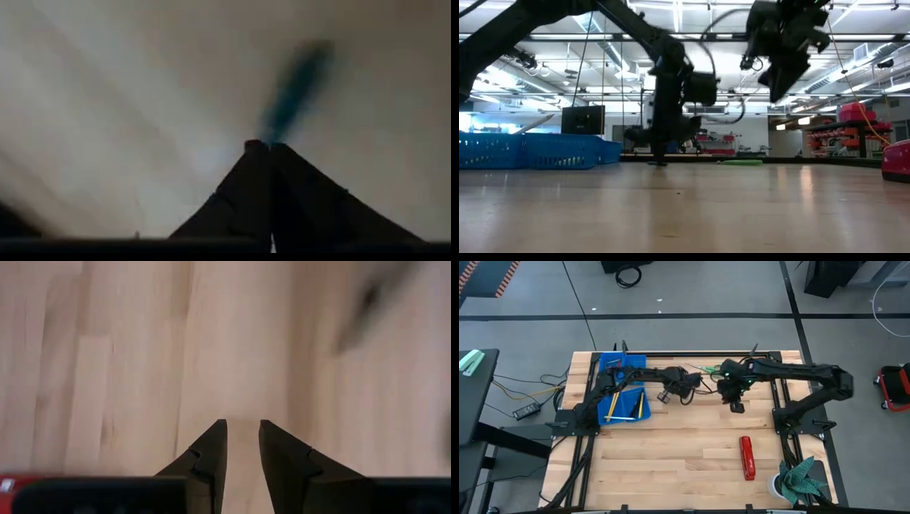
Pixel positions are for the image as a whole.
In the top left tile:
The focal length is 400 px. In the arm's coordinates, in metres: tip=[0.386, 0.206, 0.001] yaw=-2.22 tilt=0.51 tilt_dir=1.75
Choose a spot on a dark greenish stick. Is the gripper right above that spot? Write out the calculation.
Dark greenish stick: pixel (292, 91)
Where the gripper would land: (285, 140)
Offset right in the picture ≈ 0.000 m
Offset up in the picture ≈ 0.019 m
Picture right, in the arm's axes = (cos(yaw), sin(yaw)) = (cos(-2.22), sin(-2.22)) = (-0.605, -0.797)
Picture up, in the arm's axes = (-sin(yaw), cos(yaw)) = (0.797, -0.605)
Move = offset right × picture right + offset up × picture up = 0.000 × (-0.605, -0.797) + 0.019 × (0.797, -0.605) = (0.015, -0.011) m
Goal = tip + move = (0.386, 0.206) + (0.015, -0.011) = (0.401, 0.195) m
Length of the move = √(0.015² + (-0.011)²) = 0.019 m
Lined up (within 0.02 m)? 0.019 < 0.02, so yes
